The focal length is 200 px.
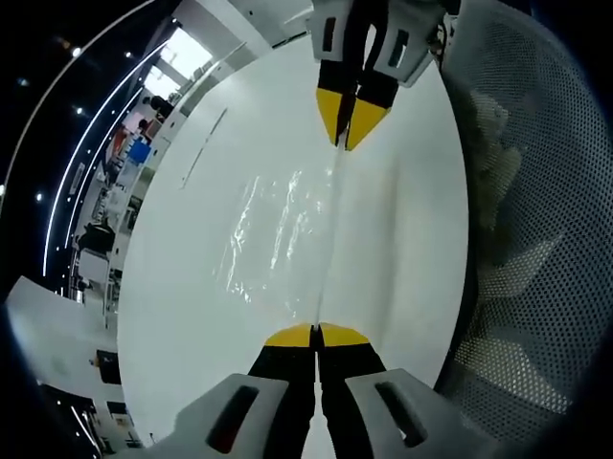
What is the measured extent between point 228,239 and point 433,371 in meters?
0.29

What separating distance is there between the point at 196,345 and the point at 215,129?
548 mm

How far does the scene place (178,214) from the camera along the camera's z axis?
41.3 centimetres

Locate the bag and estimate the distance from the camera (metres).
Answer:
(283, 233), 0.231 metres

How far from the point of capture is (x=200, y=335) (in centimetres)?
24.9

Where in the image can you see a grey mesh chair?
(522,239)

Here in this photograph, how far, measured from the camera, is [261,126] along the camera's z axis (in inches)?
13.76

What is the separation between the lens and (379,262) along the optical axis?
0.17m

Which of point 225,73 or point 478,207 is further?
point 225,73

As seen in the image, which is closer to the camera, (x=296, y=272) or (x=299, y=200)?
(x=296, y=272)

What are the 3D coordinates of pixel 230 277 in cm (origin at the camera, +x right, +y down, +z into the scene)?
(-10.9, 6.3, 25.2)

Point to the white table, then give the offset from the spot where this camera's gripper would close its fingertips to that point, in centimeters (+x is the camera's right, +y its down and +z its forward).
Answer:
[183,316], offset (-22.5, 10.1, 16.0)

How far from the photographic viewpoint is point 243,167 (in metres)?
0.32

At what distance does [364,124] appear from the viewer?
0.13m

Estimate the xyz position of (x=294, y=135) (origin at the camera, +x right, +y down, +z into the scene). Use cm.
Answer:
(-2.6, -14.7, 28.8)

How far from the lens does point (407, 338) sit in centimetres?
13.5

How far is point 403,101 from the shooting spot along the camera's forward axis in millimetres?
212

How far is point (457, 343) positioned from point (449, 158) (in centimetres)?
17.6

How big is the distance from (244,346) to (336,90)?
273mm
